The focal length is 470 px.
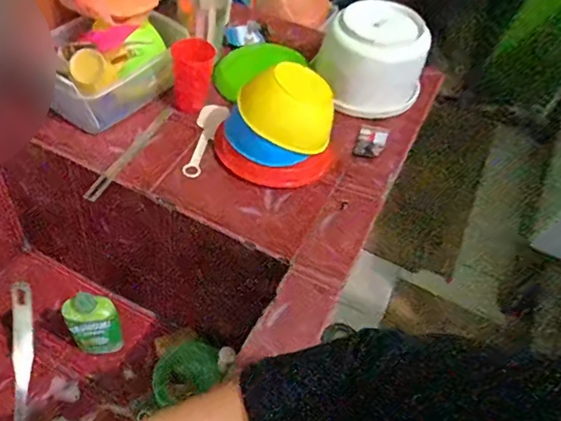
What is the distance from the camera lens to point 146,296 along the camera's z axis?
983 millimetres

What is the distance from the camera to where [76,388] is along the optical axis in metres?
0.867

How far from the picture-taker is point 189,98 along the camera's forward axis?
0.890 metres

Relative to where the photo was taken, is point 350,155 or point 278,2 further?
point 278,2

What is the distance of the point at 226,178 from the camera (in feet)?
2.613

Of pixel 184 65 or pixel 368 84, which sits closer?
pixel 184 65

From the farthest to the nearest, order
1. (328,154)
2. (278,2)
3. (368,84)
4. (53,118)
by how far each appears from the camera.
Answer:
(278,2) > (368,84) > (328,154) > (53,118)

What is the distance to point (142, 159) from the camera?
0.780 metres

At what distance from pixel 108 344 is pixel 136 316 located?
0.298 ft

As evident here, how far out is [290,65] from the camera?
2.416 feet

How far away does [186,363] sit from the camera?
862 millimetres

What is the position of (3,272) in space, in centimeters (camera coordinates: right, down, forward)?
(-61.7, 13.4, 93.7)

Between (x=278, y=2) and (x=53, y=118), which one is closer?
(x=53, y=118)

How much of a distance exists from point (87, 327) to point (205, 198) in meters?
0.369

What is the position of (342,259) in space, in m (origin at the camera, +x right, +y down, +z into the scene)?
(0.087, 0.077, 0.727)

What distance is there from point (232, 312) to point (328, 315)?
327 mm

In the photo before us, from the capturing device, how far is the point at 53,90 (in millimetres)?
757

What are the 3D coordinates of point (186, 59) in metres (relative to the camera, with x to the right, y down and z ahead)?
(-0.168, -0.258, 0.834)

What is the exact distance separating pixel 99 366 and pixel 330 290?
1.820 feet

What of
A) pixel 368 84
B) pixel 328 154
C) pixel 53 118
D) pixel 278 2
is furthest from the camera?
pixel 278 2

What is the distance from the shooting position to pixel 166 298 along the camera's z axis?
0.971m

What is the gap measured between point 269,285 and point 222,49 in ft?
1.775

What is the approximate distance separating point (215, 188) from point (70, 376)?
1.683 ft
